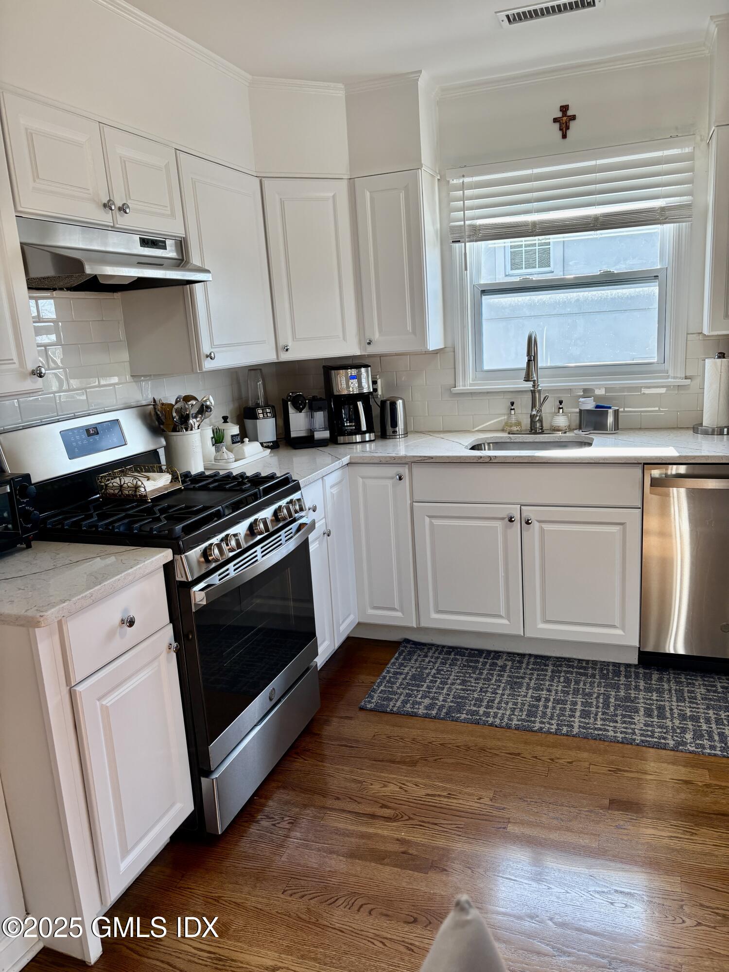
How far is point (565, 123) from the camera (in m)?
3.163
